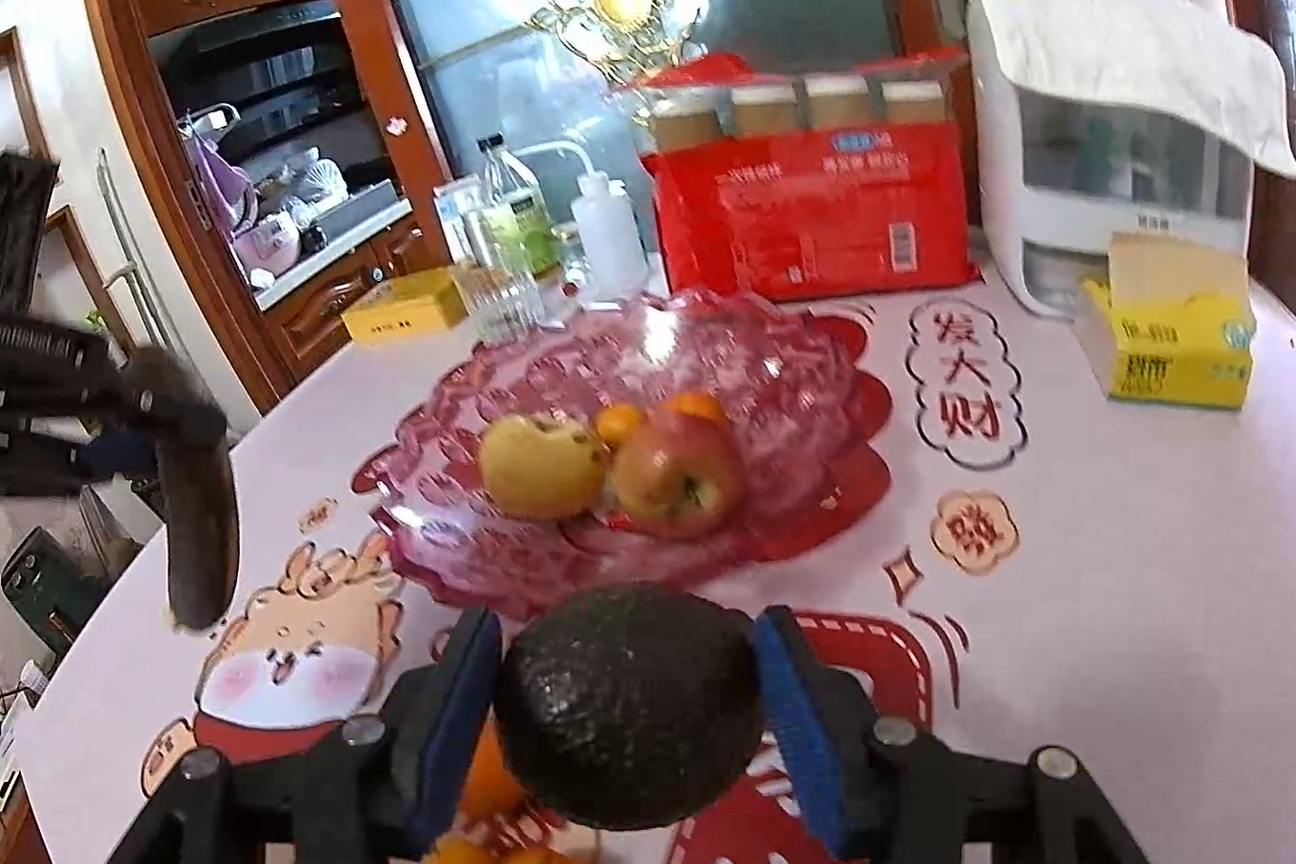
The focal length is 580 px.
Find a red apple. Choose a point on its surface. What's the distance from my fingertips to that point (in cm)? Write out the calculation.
Where the fingertips would meet: pixel (631, 625), depth ≈ 12.9 cm
Red apple: pixel (680, 476), depth ≈ 28.2 cm
Ahead = object depth − fingertip depth = 28.2 − 12.9 = 15.3 cm
Right of the fingertips ≈ 2.5 cm
Down from the fingertips ≈ -3.1 cm
Distance = √(ahead² + right² + down²) = √(15.3² + 2.5² + (-3.1)²) = 15.8 cm
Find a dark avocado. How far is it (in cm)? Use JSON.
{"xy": [627, 705], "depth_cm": 9.6}
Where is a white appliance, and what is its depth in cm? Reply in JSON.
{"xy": [1077, 163], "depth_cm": 29.5}
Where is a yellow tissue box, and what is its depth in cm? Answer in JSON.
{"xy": [410, 305], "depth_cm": 66.1}
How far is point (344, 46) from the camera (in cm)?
175.4
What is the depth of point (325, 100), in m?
1.78
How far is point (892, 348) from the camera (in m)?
0.41
